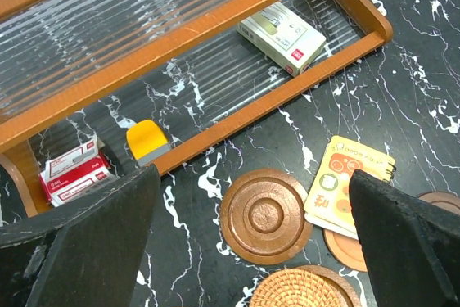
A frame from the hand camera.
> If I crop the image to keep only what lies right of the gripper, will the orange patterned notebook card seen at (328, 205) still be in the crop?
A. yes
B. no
A
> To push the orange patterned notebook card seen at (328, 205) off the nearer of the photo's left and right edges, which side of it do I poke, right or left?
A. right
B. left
B
